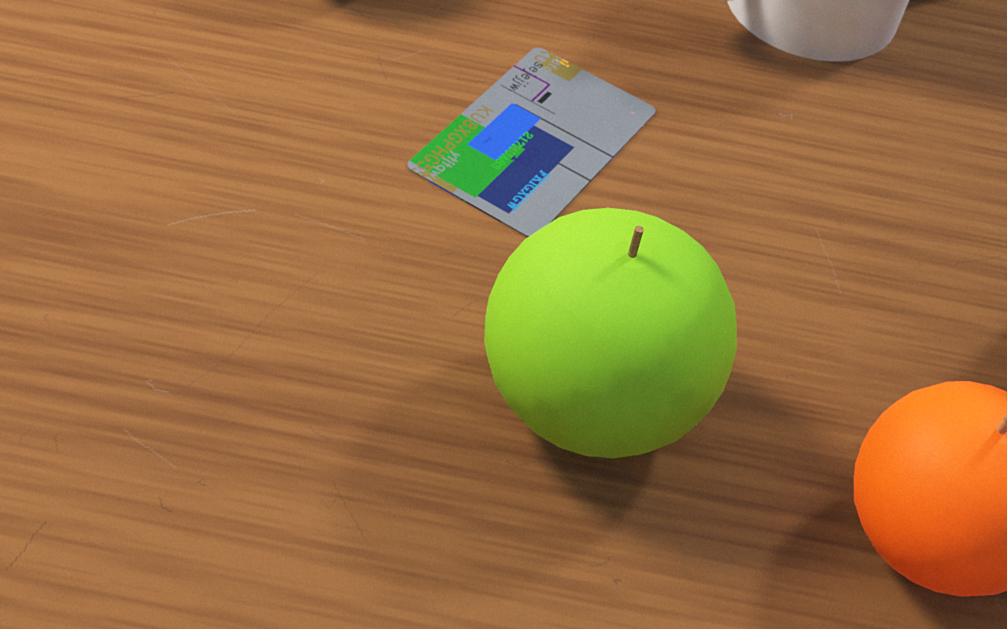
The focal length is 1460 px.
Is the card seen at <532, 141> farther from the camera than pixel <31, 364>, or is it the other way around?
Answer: The card seen at <532, 141>
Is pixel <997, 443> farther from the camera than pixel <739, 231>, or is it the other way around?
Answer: Pixel <739, 231>
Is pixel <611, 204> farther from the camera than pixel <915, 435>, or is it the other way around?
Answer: Pixel <611, 204>
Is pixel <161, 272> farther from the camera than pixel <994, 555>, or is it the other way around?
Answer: Pixel <161, 272>
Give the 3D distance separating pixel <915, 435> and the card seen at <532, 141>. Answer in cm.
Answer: 18.7 cm
